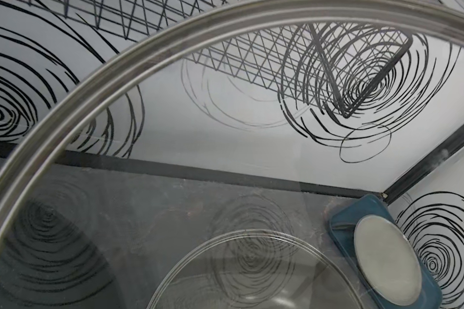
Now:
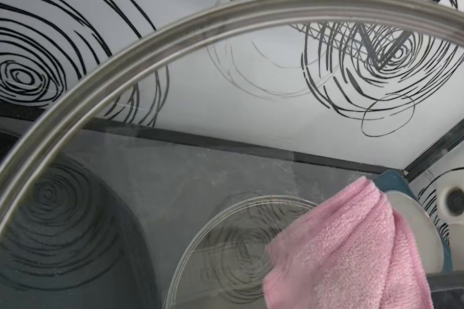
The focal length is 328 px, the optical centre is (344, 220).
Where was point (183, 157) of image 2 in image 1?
[158, 189]
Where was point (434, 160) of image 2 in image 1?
[411, 184]
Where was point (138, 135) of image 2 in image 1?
[113, 167]
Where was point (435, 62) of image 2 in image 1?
[409, 95]
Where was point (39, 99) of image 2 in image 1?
[9, 134]
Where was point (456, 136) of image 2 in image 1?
[432, 162]
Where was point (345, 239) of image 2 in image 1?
moved
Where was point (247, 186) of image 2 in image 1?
[224, 216]
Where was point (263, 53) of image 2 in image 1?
[239, 88]
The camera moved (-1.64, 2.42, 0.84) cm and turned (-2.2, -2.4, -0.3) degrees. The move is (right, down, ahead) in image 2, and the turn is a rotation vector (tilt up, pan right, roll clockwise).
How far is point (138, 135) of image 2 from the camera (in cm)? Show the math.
In image 1: (113, 167)
Lens distortion: small, but non-square pixels can throw off triangulation
Estimated depth ≈ 47.4 cm
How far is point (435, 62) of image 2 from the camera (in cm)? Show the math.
In image 1: (409, 95)
Lens distortion: small, but non-square pixels can throw off triangulation
Estimated depth ≈ 59.2 cm
